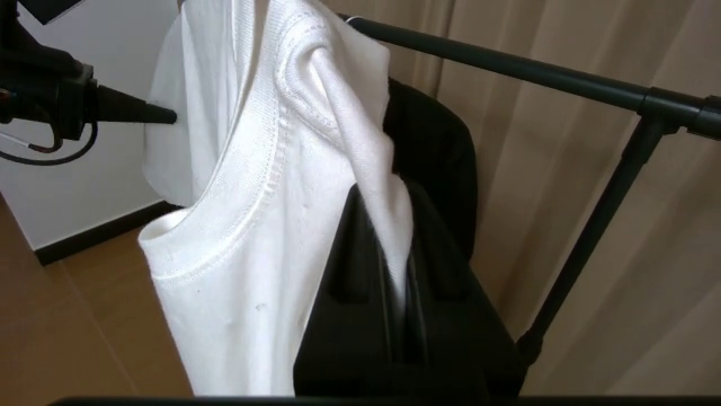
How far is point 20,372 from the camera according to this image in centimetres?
119.9

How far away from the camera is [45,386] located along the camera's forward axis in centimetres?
116.6

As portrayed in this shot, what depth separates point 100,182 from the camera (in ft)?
5.094

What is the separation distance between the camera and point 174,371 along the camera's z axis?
122.5cm

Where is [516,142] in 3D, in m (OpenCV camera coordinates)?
(0.332, -0.133, 0.753)

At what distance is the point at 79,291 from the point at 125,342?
369 millimetres

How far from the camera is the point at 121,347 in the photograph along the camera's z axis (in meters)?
1.285

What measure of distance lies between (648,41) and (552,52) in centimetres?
13.0

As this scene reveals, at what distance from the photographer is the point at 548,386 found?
3.509 feet

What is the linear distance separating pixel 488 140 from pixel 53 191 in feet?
5.430

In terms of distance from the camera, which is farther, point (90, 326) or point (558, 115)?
point (90, 326)

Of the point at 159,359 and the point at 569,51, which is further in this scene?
the point at 159,359

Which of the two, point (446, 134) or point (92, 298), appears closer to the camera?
point (446, 134)

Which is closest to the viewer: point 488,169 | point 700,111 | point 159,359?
point 700,111

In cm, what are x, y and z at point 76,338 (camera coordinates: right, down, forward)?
(-103.3, 48.6, 130.3)

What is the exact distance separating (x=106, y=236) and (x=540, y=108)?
1860 mm

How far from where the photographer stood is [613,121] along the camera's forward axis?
0.619 meters

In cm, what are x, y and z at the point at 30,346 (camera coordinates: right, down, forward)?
(-117.0, 50.2, 127.2)

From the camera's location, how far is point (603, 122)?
0.630 meters

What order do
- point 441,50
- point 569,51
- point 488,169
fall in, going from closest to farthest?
point 441,50, point 569,51, point 488,169

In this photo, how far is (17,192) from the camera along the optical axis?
136.3 centimetres

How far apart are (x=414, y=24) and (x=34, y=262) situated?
6.088ft

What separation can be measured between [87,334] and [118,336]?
12.0 centimetres
